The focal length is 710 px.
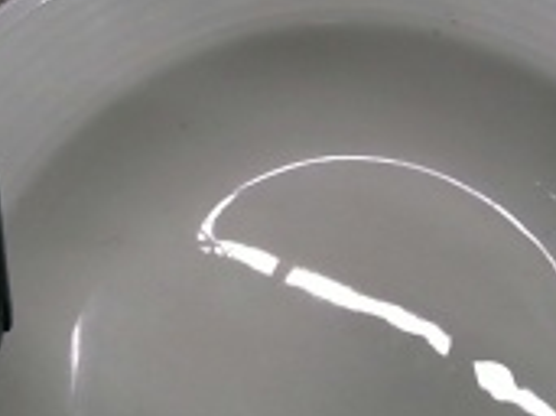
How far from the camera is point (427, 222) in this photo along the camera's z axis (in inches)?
6.31

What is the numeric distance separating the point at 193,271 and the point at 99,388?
31mm

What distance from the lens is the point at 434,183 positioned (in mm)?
162

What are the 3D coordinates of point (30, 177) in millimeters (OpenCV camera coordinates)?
(-50, -6, 145)

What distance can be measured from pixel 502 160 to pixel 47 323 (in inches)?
4.13

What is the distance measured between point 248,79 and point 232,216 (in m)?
0.031

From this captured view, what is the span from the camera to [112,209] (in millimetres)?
155

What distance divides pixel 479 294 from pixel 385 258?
2.2cm

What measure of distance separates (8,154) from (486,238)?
104 millimetres

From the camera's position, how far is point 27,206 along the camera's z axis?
0.145 metres

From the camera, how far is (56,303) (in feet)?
0.494

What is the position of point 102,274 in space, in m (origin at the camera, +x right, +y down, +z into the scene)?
(-0.038, 0.014, 0.155)

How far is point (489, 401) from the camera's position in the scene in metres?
0.150

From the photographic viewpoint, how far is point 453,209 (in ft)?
0.526

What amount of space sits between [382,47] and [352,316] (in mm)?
60

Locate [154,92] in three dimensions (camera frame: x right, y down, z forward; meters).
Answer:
(-0.027, -0.025, 0.152)

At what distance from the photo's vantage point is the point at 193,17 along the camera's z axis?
6.00 inches

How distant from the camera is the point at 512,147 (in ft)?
0.518
